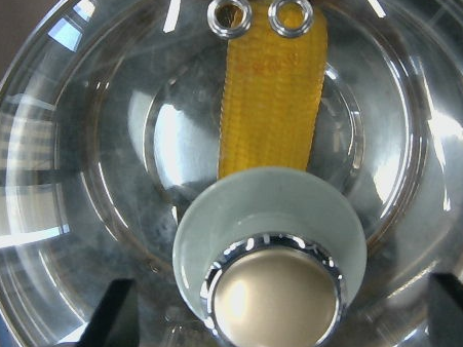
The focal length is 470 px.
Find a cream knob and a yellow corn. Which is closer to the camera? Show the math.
Cream knob: at (271, 304), depth ≈ 13.9 cm
Yellow corn: at (271, 100), depth ≈ 22.9 cm
Depths: 13.9 < 22.9
Closer: cream knob
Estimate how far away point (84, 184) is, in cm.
25.1
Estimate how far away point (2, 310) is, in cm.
20.7
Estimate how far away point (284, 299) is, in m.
0.139
